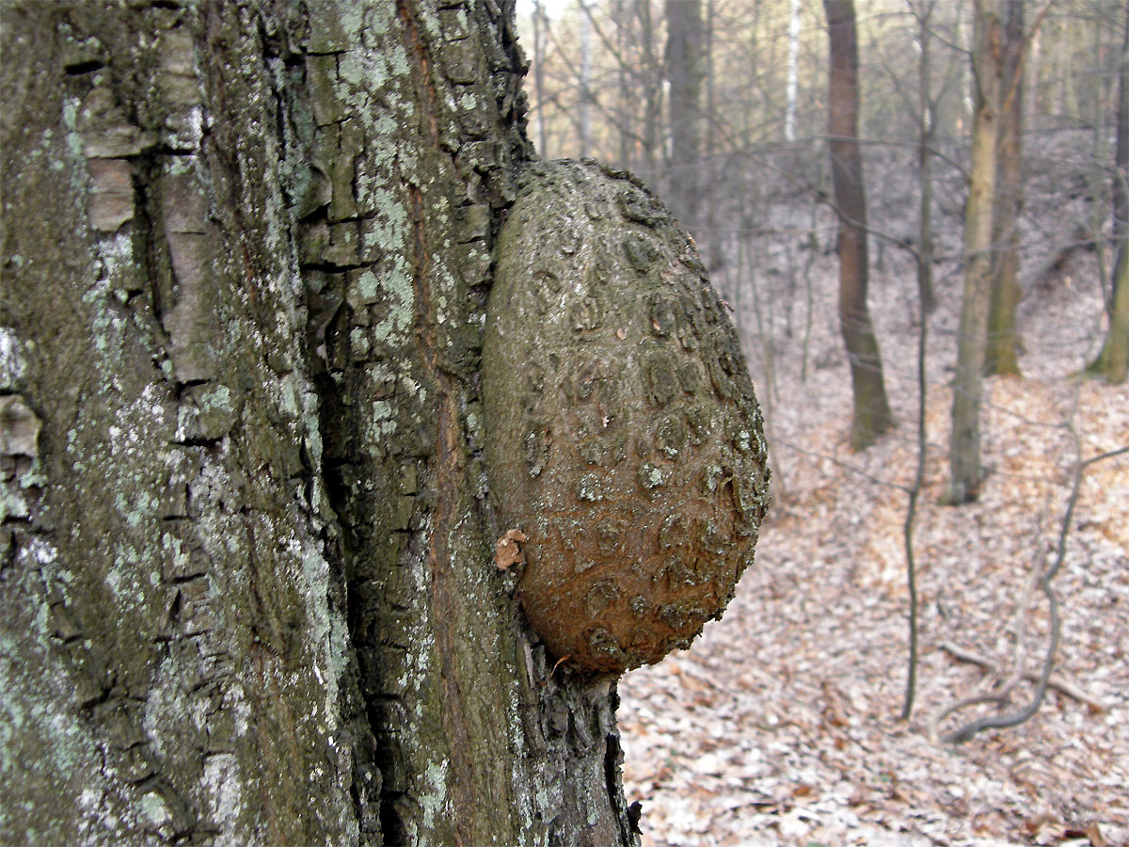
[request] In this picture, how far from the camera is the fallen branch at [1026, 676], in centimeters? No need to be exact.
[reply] approx. 451cm
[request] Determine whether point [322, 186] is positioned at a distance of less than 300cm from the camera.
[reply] yes
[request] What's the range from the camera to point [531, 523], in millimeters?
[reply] approx. 1535mm
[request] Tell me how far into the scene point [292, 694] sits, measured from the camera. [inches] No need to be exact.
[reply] approx. 56in
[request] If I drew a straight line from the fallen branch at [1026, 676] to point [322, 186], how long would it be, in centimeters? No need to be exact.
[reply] approx. 408cm
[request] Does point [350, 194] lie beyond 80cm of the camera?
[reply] yes
